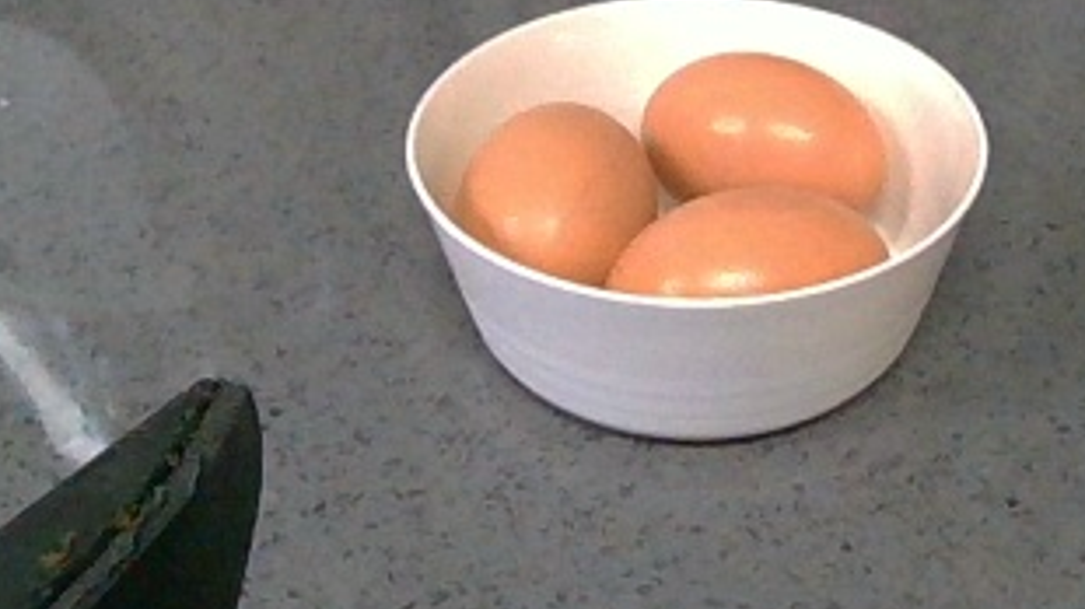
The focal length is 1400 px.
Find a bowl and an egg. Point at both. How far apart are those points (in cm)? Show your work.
Bowl: pixel (666, 369), depth: about 24.8 cm
Egg: pixel (750, 239), depth: about 25.6 cm
Offset in the image plane: about 2.7 cm
Depth offset = 25.6 - 24.8 = 0.8 cm
Distance = sqrt(offset in the image plane^2 + depth offset^2) = sqrt(2.7^2 + 0.8^2) = 2.8 cm
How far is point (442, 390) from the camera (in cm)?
28.3
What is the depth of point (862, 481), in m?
0.262
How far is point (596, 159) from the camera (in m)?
0.285
